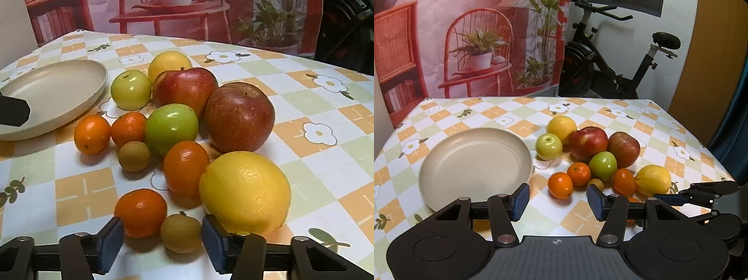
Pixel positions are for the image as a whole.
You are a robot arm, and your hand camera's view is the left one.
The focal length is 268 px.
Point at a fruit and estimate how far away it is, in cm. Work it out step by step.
Location: (172, 131)
Edges: (144, 141), (195, 114)
Size in the image = sqrt((195 - 144)^2 + (141 - 114)^2) = 58 px
Actual size ≈ 5.0 cm
Depth = focal length * actual size / size in the image = 268 * 5.0 / 58 = 23.1 cm
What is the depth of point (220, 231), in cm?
10.9
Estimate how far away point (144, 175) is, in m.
0.23
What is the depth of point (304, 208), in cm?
18.6
